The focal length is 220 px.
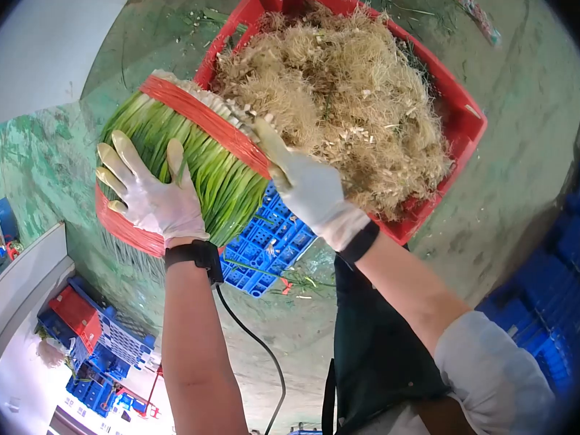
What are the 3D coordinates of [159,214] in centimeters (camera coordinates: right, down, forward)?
(-16.4, -0.4, 24.7)

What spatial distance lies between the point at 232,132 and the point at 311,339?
4.140 ft

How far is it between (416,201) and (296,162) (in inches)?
14.21

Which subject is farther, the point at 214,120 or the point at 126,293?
the point at 126,293

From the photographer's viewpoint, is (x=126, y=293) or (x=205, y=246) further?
(x=126, y=293)

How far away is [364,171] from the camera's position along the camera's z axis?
478 mm

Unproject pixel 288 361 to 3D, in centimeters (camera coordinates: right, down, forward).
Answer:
(-0.6, 99.6, 130.7)

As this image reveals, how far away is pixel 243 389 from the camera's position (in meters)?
1.90

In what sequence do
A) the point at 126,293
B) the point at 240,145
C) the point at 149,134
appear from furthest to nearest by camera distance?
the point at 126,293 > the point at 240,145 > the point at 149,134

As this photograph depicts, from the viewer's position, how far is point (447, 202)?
2.566 ft

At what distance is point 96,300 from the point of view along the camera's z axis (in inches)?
52.18

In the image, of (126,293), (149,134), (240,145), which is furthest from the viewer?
(126,293)

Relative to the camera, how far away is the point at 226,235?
372 mm

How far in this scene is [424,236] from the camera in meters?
0.84

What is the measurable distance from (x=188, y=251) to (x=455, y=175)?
0.57m

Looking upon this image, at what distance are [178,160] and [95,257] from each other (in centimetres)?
143.2

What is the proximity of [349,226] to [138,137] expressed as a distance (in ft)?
0.97

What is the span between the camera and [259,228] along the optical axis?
543 millimetres

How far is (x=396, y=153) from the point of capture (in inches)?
16.06

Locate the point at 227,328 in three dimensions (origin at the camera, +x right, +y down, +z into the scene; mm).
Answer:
(-394, 709, 1261)

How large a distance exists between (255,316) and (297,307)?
9.63 inches

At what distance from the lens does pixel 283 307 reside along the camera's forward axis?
42.87 inches

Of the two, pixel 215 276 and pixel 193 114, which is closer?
pixel 193 114
